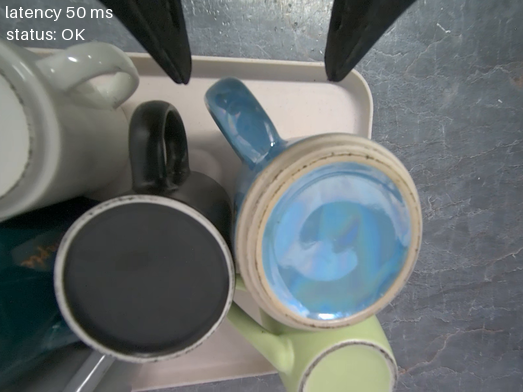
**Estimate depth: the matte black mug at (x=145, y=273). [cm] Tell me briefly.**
Around 10.1 centimetres.

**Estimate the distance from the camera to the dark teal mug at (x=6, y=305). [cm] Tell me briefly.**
Looks like 9.4 centimetres.

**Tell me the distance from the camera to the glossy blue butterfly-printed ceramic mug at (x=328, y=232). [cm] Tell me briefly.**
Roughly 8.8 centimetres from the viewpoint.

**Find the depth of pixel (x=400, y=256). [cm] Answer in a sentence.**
Its depth is about 9.3 centimetres.

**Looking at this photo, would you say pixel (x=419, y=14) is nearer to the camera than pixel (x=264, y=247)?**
no

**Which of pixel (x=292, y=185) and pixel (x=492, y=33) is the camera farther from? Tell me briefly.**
Probably pixel (x=492, y=33).

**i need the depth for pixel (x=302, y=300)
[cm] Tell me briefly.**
Approximately 9.1 centimetres.

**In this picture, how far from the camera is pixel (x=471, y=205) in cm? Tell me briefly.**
Close to 23.6 centimetres.

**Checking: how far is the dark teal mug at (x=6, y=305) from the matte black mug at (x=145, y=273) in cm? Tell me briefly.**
About 5.8 centimetres apart.

